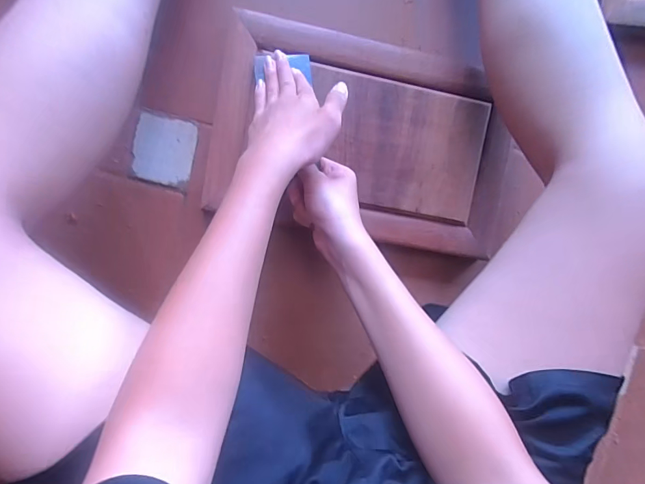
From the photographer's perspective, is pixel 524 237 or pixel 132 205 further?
pixel 132 205

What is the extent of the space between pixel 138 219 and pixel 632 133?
530 millimetres

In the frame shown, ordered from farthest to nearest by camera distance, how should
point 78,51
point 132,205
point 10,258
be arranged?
1. point 132,205
2. point 78,51
3. point 10,258

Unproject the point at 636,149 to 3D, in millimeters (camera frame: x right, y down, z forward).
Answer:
(278, -82, 356)

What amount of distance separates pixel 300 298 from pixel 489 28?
378 mm

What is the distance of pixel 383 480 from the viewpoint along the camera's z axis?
31.1 centimetres

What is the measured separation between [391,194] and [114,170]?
1.116 ft

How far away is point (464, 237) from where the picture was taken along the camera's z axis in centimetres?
50.7

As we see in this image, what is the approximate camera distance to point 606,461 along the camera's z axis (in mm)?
583

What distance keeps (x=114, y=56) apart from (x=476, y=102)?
0.403 meters

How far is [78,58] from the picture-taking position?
1.044 ft

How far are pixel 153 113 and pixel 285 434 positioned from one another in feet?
1.286

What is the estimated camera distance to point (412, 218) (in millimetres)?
497

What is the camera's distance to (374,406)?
0.385 meters

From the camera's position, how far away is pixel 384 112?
0.484 metres

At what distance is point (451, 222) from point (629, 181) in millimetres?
189

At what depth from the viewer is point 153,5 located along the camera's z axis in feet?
1.258

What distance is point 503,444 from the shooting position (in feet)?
0.962

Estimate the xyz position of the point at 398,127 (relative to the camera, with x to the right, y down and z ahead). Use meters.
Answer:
(0.093, -0.140, 0.487)

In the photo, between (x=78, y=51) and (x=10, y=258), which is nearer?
(x=10, y=258)

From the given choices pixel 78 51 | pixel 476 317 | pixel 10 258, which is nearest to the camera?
pixel 10 258

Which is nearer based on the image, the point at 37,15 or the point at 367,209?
the point at 37,15

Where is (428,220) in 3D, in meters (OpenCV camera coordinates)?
(0.133, -0.026, 0.500)
